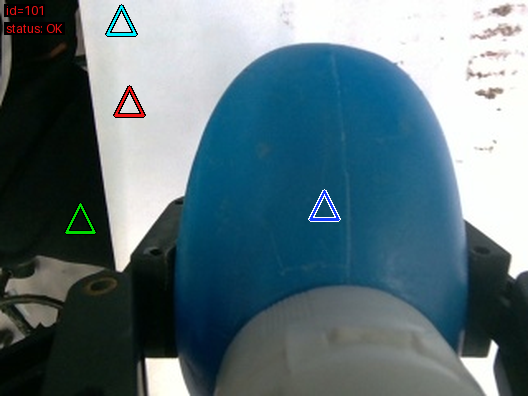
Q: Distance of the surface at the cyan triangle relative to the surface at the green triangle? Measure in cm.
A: 20.5
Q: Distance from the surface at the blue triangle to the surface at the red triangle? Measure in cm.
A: 18.0
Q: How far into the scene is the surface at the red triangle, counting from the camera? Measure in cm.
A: 21.3
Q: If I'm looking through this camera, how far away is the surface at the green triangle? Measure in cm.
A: 33.9
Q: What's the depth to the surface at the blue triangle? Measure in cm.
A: 7.0
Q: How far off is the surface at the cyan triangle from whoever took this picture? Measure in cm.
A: 20.2
